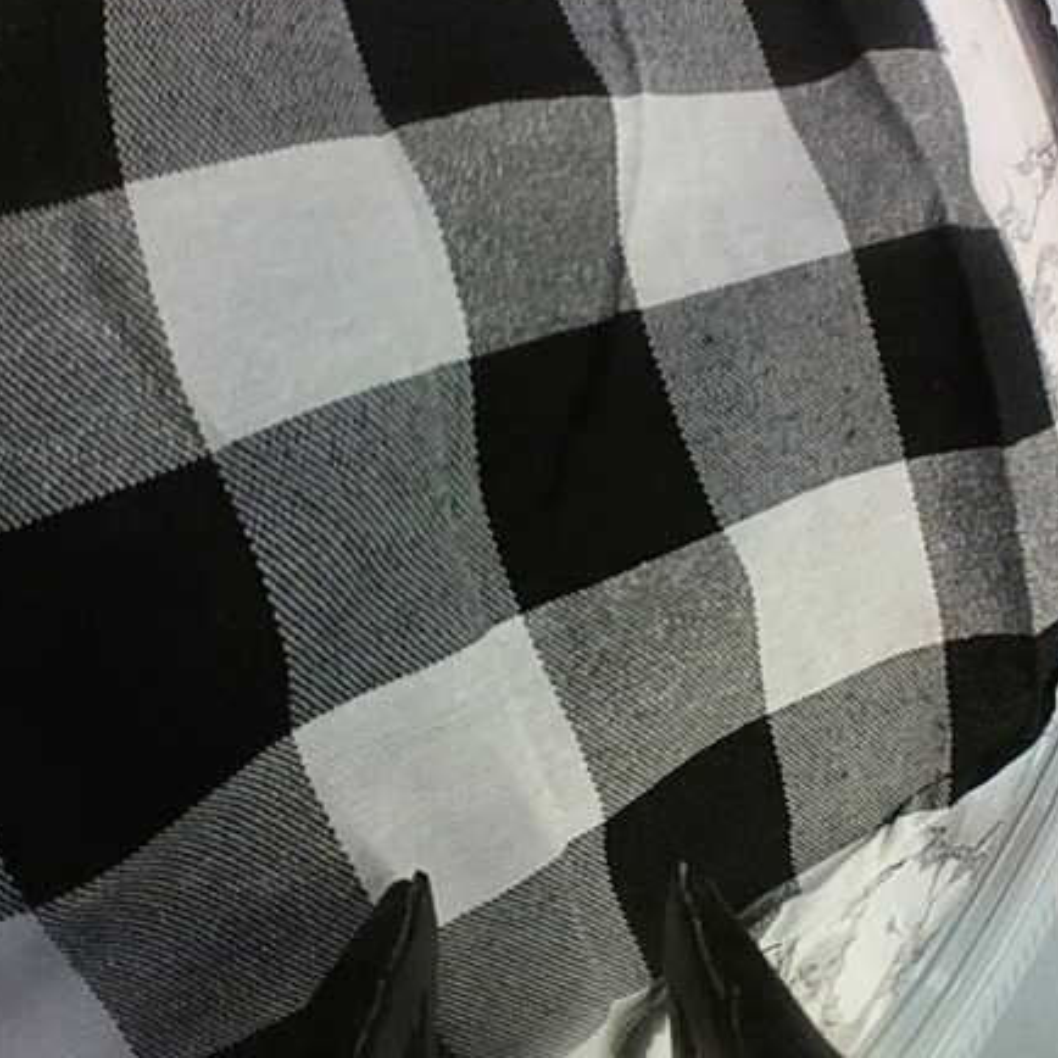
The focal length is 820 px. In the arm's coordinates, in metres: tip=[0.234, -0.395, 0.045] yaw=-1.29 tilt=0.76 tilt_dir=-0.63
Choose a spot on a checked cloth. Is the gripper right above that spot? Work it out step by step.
Checked cloth: pixel (396, 381)
Spot straight below the gripper: (454, 853)
Error right in the image ~ -0.006 m
Error up in the image ~ 0.068 m
Image right, in the arm's axes = (cos(yaw), sin(yaw)) = (cos(-1.29), sin(-1.29)) = (0.277, -0.961)
Image up, in the arm's axes = (-sin(yaw), cos(yaw)) = (0.961, 0.277)
Move = error right * image right + error up * image up = -0.006 * (0.277, -0.961) + 0.068 * (0.961, 0.277) = (0.064, 0.025) m
New position = tip + move = (0.234, -0.395) + (0.064, 0.025) = (0.298, -0.370) m
Length of the move = sqrt(0.064**2 + 0.025**2) = 0.069 m
Lined up (within 0.02 m)? 0.069 >= 0.02, so no
